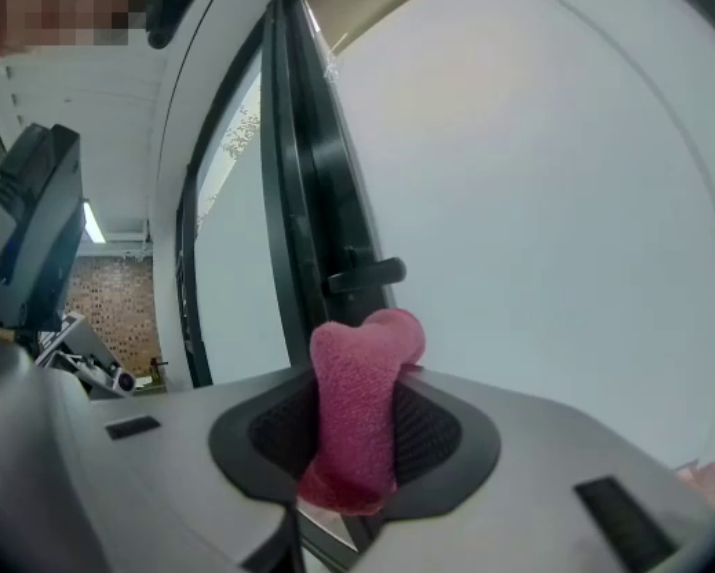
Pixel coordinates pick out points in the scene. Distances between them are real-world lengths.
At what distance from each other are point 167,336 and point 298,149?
9.215 ft

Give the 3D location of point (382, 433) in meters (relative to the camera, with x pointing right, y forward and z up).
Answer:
(0.012, 0.097, -0.074)

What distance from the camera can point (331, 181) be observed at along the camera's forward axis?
31.0cm

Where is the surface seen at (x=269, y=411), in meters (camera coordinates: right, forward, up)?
(-0.031, 0.067, -0.045)

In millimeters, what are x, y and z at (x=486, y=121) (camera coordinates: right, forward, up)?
(158, 182, 192)

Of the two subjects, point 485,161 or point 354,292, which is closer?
point 485,161

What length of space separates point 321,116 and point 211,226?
1.08m

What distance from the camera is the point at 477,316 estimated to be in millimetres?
224

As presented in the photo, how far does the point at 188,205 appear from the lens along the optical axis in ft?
4.90

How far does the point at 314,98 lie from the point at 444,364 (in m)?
0.53

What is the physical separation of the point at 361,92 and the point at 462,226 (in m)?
0.29

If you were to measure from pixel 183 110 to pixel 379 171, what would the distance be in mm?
1817

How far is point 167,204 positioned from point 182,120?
1.42 m

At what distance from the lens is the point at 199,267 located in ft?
4.45

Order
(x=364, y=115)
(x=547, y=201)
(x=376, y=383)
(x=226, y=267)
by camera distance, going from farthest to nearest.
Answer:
(x=226, y=267) → (x=364, y=115) → (x=547, y=201) → (x=376, y=383)

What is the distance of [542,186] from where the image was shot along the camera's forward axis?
0.17 metres

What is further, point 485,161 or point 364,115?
point 364,115

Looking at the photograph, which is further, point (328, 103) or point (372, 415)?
point (328, 103)

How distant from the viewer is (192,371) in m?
2.05

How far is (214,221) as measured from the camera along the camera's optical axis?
1005mm

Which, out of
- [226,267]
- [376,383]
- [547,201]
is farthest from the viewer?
[226,267]

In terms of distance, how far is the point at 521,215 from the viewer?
0.596 feet

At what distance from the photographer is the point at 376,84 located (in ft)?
0.84
